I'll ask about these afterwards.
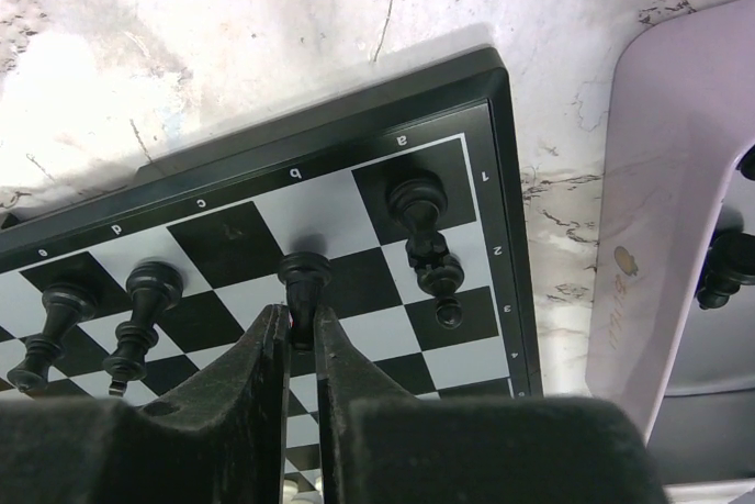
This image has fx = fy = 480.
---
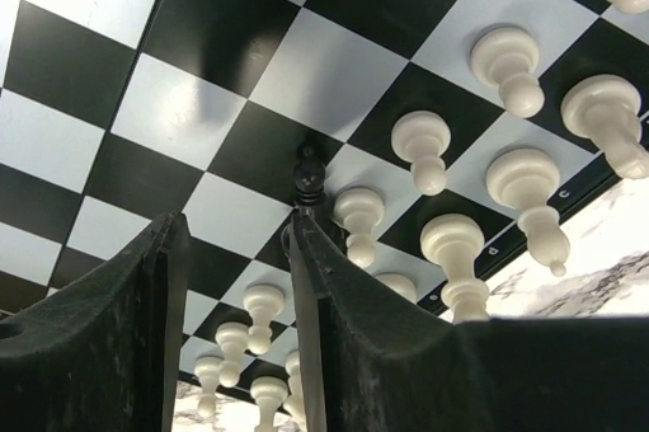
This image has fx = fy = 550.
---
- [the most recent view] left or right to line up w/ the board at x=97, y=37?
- left
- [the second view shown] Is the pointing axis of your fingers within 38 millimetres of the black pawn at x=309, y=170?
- yes
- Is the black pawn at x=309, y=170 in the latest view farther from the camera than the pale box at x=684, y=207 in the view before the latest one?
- yes
